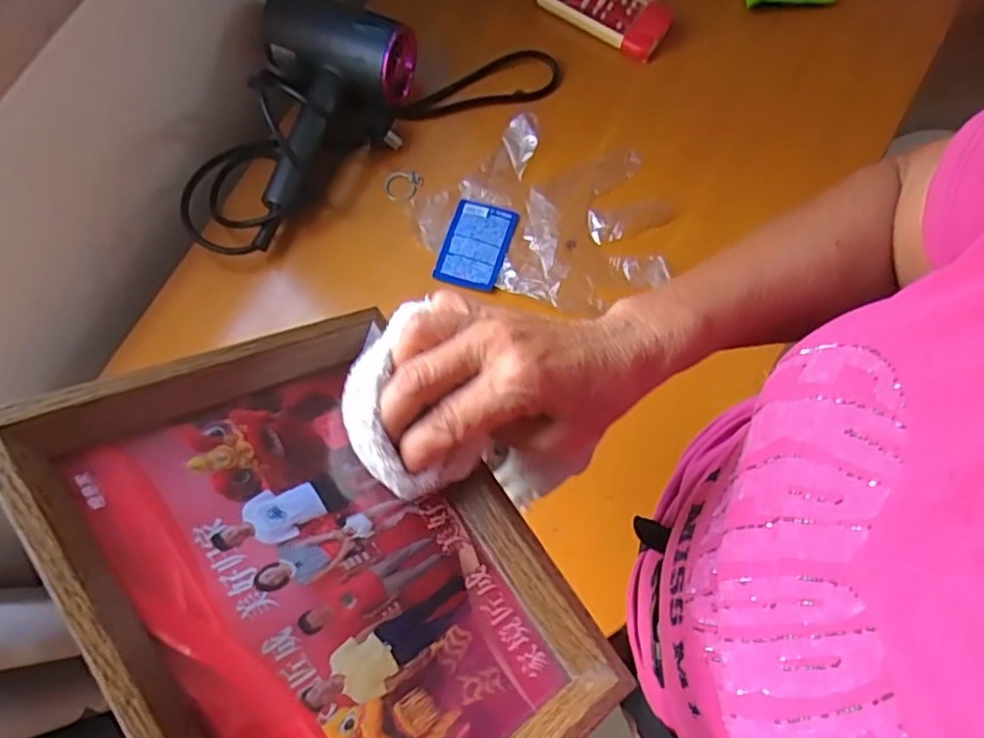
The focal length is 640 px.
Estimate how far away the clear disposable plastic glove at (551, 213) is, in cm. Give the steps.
Opposite edges: (419, 192), (651, 286)
True span ≈ 24.2 cm
Apparent span = √((651 - 419)² + (286 - 192)²) = 250 px
Depth = focal length × true span / apparent span = 640 × 24.2 / 250 = 62.0 cm
